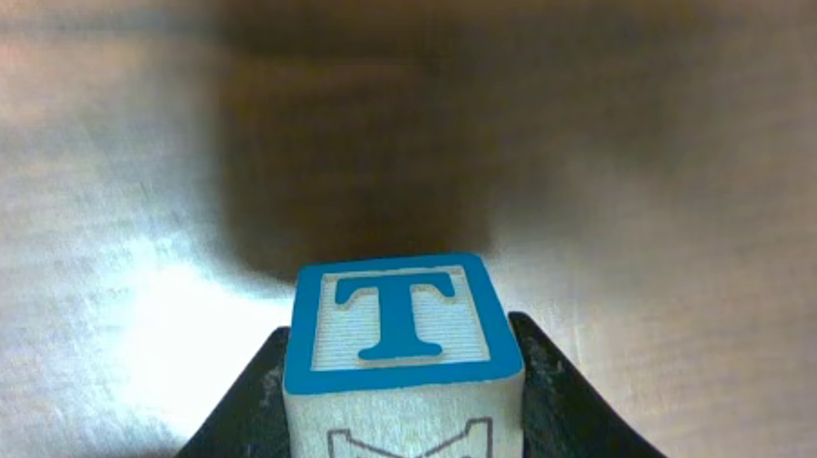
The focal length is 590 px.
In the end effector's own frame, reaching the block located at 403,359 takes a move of 0.00 m right, 0.02 m up and 0.02 m back.
